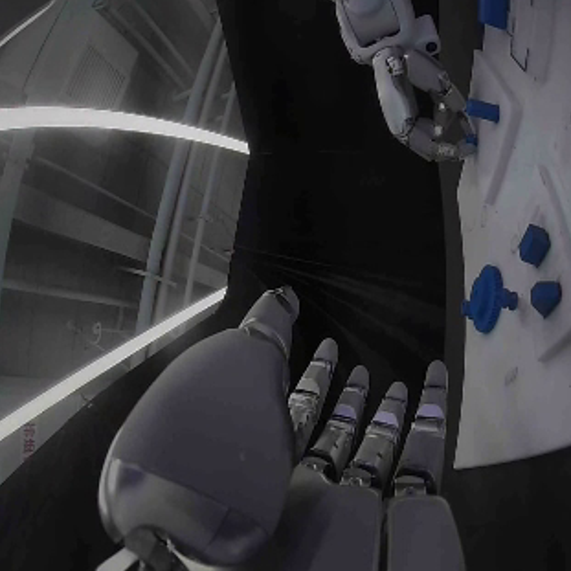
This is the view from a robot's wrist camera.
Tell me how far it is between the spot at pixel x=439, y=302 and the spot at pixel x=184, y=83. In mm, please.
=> Approximately 3025 mm.
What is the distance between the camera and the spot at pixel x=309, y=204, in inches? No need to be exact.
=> The depth is 55 in.
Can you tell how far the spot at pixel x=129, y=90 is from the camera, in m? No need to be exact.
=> The camera is 2.00 m from the spot at pixel x=129, y=90.
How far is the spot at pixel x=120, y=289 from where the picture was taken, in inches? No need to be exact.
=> About 84 in from the camera.
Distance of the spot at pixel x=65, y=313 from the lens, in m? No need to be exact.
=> I'd estimate 1.77 m.
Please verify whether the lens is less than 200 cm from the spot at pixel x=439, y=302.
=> yes
